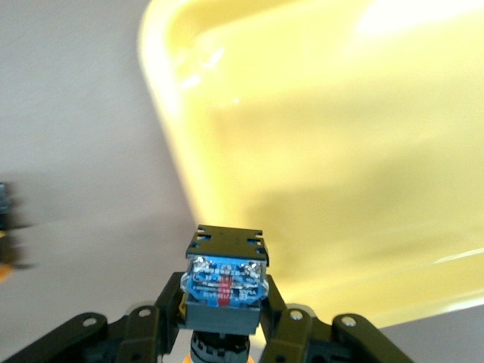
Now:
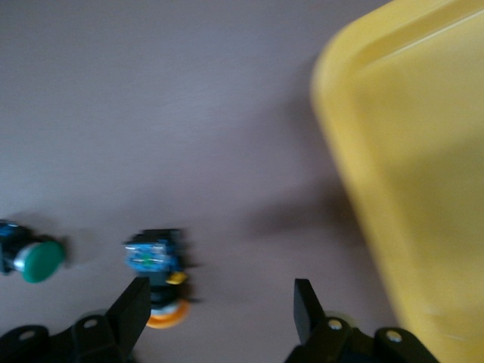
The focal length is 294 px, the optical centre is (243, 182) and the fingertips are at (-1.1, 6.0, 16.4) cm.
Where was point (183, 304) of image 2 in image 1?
[3, 269]
